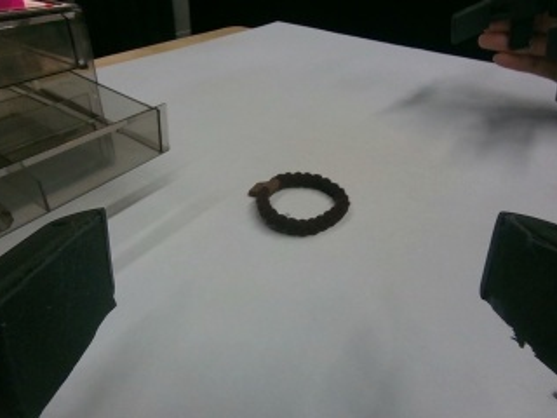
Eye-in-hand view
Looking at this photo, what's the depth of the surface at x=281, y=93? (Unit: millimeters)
approximately 408mm
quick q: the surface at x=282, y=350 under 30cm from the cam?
yes
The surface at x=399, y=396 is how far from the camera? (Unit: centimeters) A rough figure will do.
approximately 15cm
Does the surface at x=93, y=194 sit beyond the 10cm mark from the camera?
yes
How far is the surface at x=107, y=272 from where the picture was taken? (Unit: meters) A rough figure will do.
approximately 0.08m
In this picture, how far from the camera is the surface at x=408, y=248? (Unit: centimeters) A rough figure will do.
approximately 22cm
